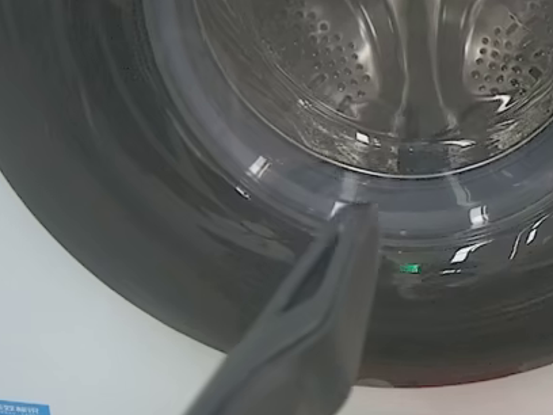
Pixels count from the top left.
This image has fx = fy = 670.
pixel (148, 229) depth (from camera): 17.7in.
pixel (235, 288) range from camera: 18.1in.
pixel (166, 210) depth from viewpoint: 17.5in.
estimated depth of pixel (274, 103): 18.3in.
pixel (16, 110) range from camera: 16.5in.
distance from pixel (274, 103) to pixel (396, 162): 3.6in.
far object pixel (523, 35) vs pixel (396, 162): Pixel (396, 162).
